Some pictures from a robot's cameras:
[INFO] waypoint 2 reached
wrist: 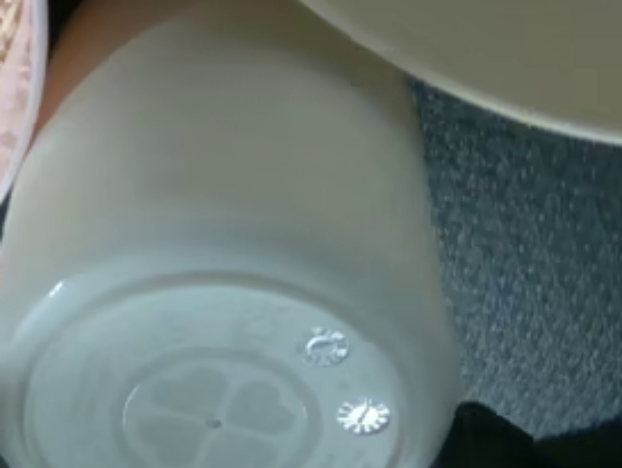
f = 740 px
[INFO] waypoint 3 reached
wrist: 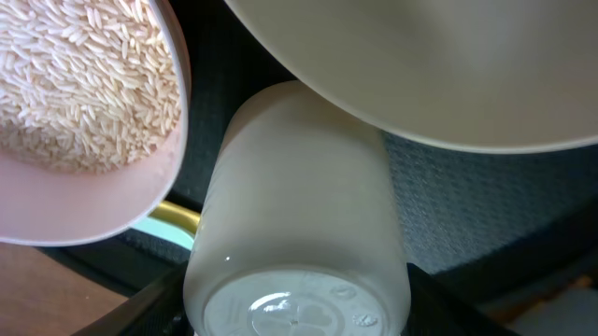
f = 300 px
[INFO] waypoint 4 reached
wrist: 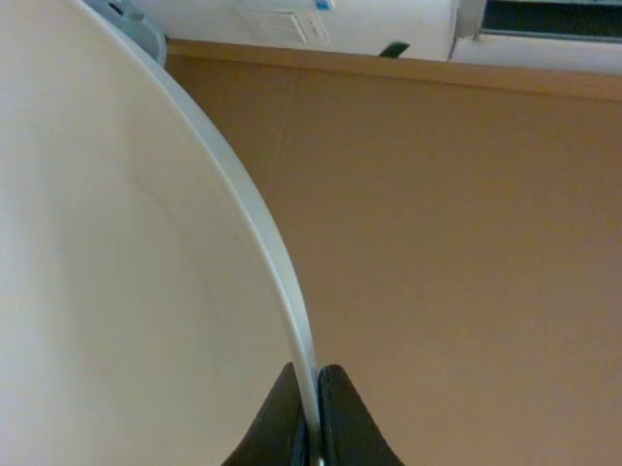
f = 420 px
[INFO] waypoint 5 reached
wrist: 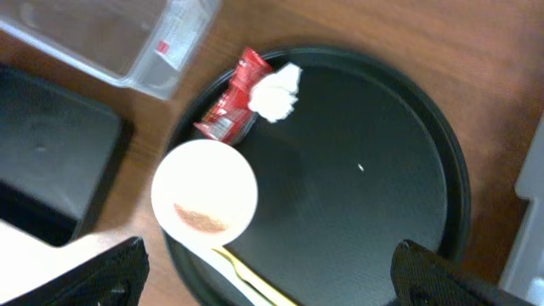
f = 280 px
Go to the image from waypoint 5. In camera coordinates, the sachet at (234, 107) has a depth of 34.7 centimetres.
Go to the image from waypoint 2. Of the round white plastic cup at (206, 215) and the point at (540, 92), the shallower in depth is the round white plastic cup at (206, 215).
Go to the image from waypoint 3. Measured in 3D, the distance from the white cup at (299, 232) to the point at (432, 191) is 11.8 centimetres.
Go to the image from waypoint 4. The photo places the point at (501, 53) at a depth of 46.3 centimetres.
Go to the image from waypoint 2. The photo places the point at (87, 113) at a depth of 9.6 centimetres.
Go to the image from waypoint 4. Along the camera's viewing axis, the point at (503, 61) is 46.6 centimetres out.
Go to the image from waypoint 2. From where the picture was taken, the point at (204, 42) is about 10.0 centimetres away.
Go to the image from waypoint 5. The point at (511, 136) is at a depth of 32.4 centimetres.
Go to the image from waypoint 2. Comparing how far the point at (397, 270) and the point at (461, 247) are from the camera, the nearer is the point at (397, 270).
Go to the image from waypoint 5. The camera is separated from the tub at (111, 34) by 40.0 centimetres.
